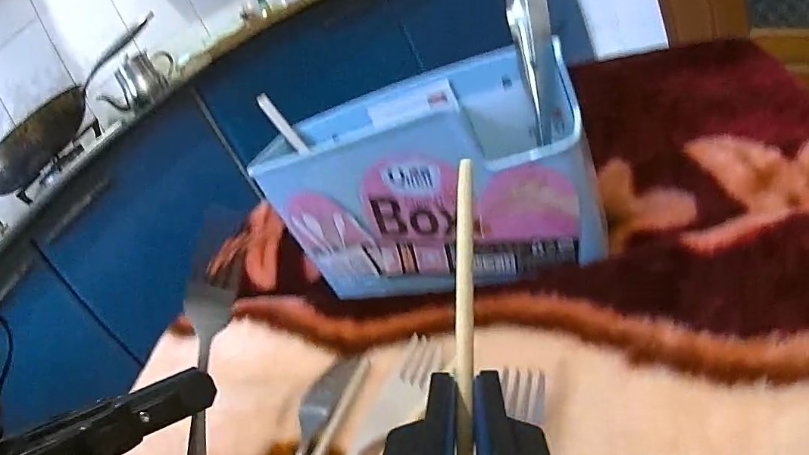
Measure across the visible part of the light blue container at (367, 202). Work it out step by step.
Physical span ~ 12.6 cm
Edges: (399, 83), (449, 288)
Span in pixels = sqrt((449 - 399)**2 + (288 - 83)**2) = 211 px
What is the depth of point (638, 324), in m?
0.196
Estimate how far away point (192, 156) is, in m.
0.688
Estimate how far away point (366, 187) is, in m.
0.236
